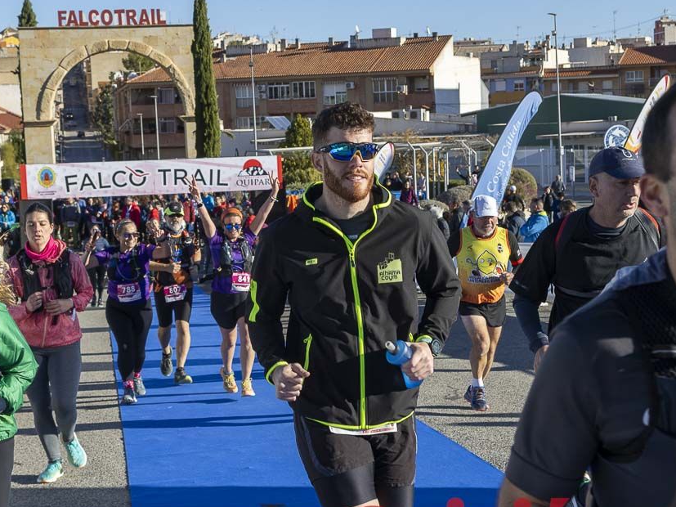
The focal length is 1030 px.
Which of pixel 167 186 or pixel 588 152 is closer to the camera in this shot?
pixel 167 186

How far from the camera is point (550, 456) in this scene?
208 cm

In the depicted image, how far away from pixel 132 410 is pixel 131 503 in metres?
3.14

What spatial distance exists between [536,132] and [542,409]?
4909cm

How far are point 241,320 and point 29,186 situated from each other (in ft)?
32.9

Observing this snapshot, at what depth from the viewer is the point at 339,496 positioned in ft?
13.4

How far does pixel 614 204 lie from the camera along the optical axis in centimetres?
534

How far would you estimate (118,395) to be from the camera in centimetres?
1089

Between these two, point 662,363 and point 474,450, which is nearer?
point 662,363

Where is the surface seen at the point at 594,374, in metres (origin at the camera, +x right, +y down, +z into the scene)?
(0.50, 0.24, 2.01)

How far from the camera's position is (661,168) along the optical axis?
82.1 inches

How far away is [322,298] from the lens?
424 cm

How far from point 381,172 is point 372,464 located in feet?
40.9

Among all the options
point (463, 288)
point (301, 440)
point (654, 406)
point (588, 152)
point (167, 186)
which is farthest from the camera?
point (588, 152)

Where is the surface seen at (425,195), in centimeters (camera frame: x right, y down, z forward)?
(295, -197, 3451)

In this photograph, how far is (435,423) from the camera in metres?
8.87

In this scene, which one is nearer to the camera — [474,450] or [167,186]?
[474,450]

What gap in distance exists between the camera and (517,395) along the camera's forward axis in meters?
9.87

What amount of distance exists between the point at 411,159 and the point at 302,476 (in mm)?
39212

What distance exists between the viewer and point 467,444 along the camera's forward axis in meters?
8.09

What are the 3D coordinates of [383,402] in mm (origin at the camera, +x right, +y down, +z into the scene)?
(189, 616, 4232)

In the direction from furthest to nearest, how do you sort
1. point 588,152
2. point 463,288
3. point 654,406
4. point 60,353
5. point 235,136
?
1. point 235,136
2. point 588,152
3. point 463,288
4. point 60,353
5. point 654,406

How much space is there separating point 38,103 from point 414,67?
1562 inches
